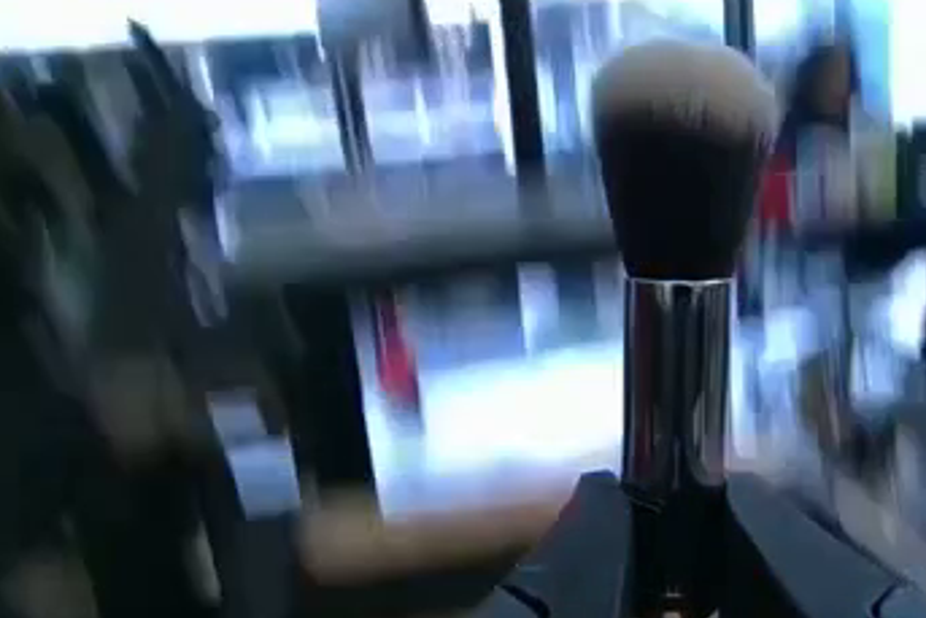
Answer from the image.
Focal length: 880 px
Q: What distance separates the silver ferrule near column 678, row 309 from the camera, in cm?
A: 9.2cm
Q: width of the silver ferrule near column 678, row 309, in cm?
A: 1.1cm
